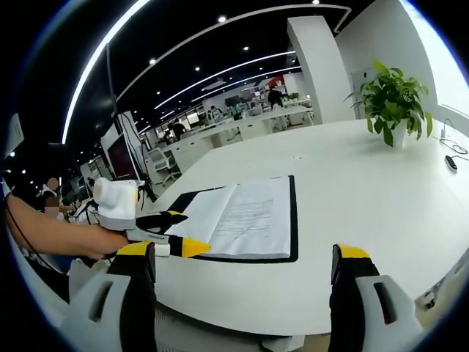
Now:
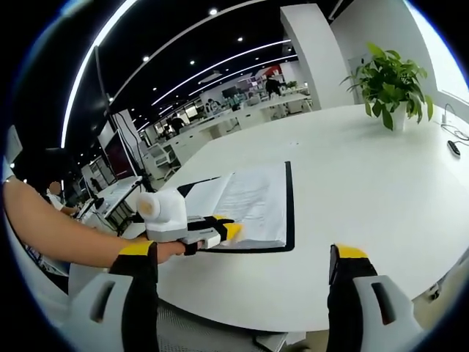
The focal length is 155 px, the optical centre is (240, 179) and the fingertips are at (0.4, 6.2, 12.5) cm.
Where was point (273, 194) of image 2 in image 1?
[278, 207]
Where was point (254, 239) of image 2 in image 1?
[260, 249]
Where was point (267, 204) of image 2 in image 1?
[272, 216]
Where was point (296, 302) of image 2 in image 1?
[300, 309]
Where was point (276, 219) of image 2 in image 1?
[281, 231]
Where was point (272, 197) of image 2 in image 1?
[277, 210]
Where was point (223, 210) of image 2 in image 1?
[228, 220]
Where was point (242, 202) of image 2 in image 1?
[247, 212]
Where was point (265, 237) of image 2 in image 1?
[270, 248]
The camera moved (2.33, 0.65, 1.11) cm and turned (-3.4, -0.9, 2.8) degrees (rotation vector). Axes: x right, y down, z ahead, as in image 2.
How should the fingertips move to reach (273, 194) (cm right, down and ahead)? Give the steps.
In image 1: (278, 207)
Lens distortion: small
Corrected for the turn = (278, 207) rotated by (3.4, 0.9, -2.8) degrees = (281, 196)
Disparity in x = 281 − 273 = 8 px, too small to triangulate
Depth ≈ 35.7 cm
Right of the camera ≈ 7.7 cm
Down from the camera ≈ 3.7 cm
Offset = (right, down, depth) − fingertips = (7.7, 3.7, 35.7) − (0.4, 6.2, 12.5) = (7.3, -2.5, 23.2) cm
Is that point where the fingertips would close? no
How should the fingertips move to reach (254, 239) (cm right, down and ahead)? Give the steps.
In image 1: (260, 249)
Lens distortion: too large to triangulate
Depth ≈ 26.8 cm
Right of the camera ≈ 2.5 cm
Down from the camera ≈ 11.1 cm
Offset = (right, down, depth) − fingertips = (2.5, 11.1, 26.8) − (0.4, 6.2, 12.5) = (2.1, 4.9, 14.3) cm
Is that point where the fingertips would close? no
